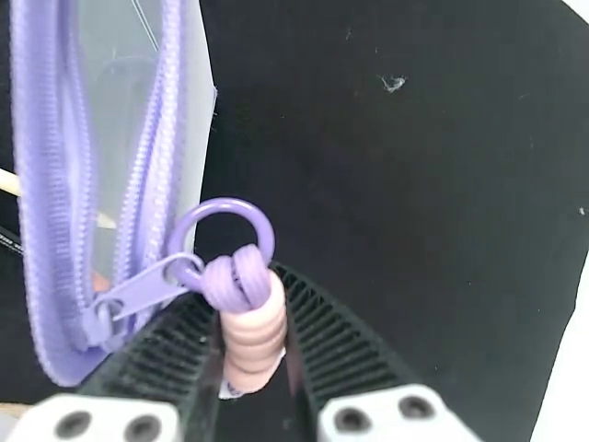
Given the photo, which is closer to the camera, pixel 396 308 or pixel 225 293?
pixel 225 293

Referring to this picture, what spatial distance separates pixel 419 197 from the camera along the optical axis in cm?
35.7

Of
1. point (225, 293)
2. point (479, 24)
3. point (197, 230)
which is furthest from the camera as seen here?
point (479, 24)

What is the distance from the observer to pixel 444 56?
0.36 metres

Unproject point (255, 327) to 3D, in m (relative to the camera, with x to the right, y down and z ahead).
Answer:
(-0.009, 0.028, 0.106)

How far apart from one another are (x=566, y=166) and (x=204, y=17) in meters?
0.36

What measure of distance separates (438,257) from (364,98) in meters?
0.15

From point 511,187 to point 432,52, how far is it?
0.471 ft

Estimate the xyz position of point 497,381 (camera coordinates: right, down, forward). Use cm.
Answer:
(19.4, 15.4, 39.1)

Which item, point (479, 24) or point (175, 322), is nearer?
point (175, 322)

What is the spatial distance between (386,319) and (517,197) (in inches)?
6.75

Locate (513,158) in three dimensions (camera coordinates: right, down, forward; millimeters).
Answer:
(207, -53, 388)

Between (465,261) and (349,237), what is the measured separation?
11.7cm

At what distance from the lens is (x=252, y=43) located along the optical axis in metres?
0.31

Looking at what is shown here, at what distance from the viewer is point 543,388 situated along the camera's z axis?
410 millimetres

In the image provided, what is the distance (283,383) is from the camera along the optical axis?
31.9cm

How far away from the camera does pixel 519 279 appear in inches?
15.54

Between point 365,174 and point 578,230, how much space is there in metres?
0.25

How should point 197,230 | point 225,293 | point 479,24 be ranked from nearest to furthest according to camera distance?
point 225,293, point 197,230, point 479,24

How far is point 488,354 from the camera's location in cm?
38.6

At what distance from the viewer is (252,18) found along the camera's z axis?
30.9 centimetres

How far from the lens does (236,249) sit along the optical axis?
0.31 meters
